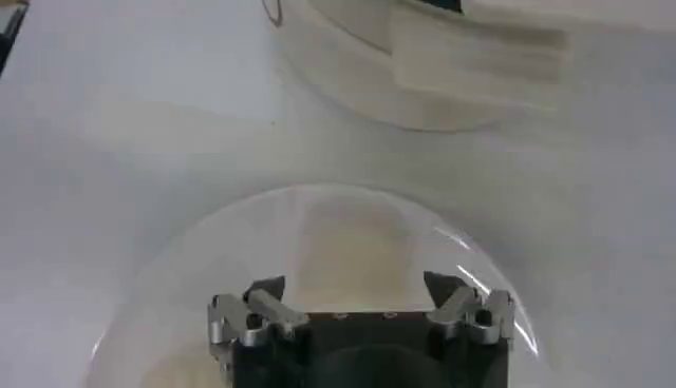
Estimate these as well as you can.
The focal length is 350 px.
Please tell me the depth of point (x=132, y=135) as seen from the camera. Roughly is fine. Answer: Its depth is about 11 inches.
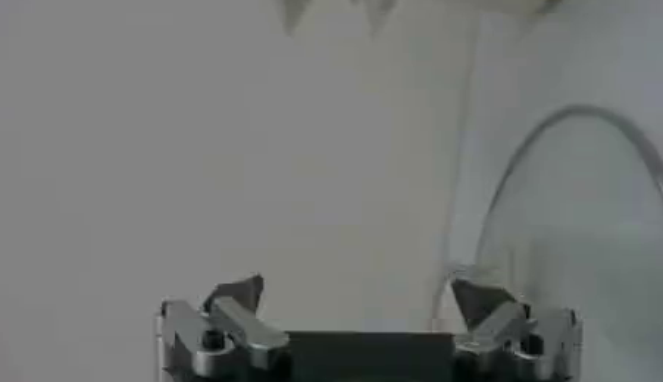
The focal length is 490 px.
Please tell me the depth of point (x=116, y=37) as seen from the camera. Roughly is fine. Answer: Its depth is about 22 inches.
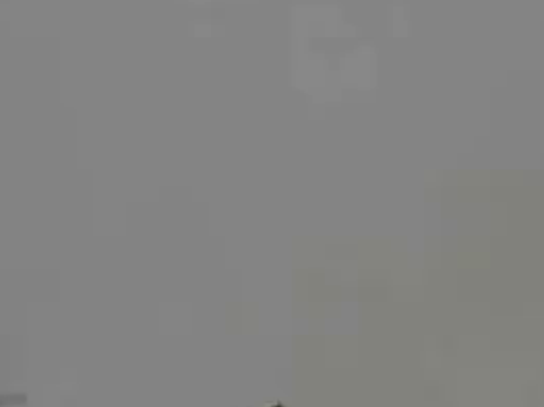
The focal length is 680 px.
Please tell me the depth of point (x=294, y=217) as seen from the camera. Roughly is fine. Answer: Its depth is about 28 inches.
